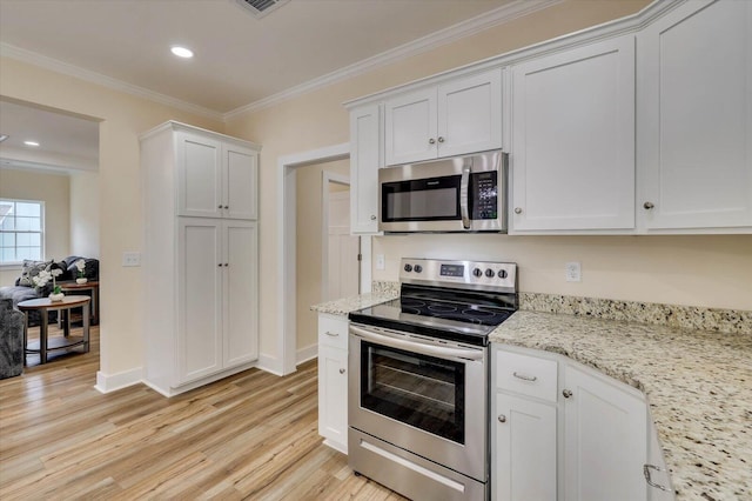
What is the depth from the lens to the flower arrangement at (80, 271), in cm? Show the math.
Edge pixels: (80, 258), (81, 284)
Physical size across the view ≈ 39.0 cm
Size in pixels = √((81 - 80)² + (284 - 258)²) = 26 px
Focal length ≈ 350 px
Depth = focal length × physical size / size in pixels = 350 × 39.0 / 26 = 525.0 cm
